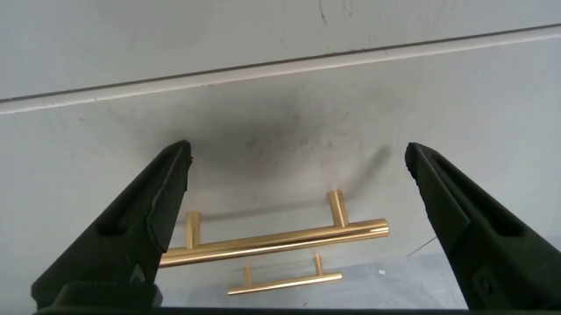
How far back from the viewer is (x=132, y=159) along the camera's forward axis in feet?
0.494

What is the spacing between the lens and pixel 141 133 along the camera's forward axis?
0.136m
